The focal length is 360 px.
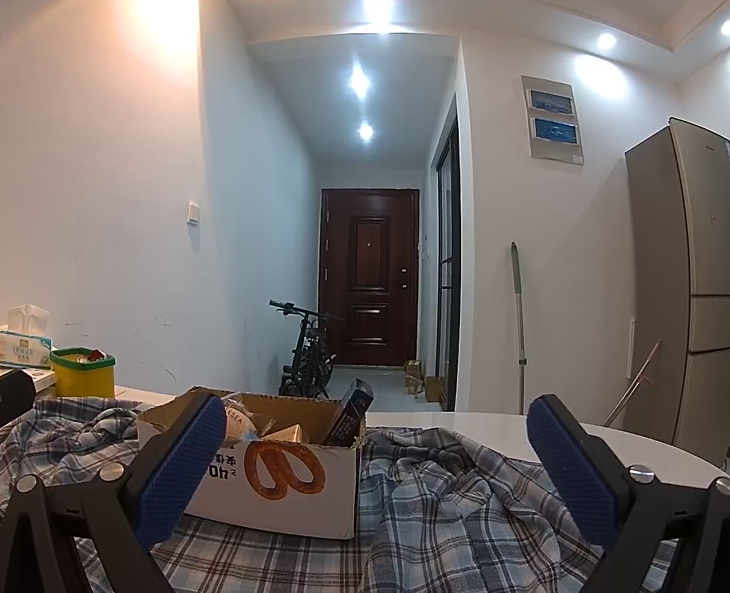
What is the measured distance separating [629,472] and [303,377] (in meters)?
2.40

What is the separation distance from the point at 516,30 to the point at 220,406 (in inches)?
91.90

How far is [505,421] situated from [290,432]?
0.41m

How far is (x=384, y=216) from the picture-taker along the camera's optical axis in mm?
4341

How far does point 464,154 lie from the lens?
177.1 centimetres

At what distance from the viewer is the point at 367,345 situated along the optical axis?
171.26 inches

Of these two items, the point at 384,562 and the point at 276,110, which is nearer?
the point at 384,562

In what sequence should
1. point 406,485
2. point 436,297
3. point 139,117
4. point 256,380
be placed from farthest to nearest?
point 436,297, point 256,380, point 139,117, point 406,485

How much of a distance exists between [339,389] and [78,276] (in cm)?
277.8

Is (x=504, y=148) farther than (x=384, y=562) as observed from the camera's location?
Yes

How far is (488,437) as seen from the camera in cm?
51.0

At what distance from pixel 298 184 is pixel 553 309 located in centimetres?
255.1

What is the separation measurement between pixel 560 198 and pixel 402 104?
161.7cm

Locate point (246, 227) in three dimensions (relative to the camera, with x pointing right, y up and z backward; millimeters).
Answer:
(-724, 420, -2097)

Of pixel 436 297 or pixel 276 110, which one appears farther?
pixel 436 297

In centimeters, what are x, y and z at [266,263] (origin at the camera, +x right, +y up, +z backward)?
(-70.3, 23.1, -249.2)

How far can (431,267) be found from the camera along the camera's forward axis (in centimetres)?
360.9

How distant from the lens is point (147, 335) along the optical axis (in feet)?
3.77

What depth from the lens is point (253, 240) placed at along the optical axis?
7.344ft

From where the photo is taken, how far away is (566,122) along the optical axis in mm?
1554

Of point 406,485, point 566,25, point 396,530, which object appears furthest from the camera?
point 566,25

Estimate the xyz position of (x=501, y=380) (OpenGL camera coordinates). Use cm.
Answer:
(64.1, -39.7, -158.4)

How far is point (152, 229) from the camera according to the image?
115.7cm
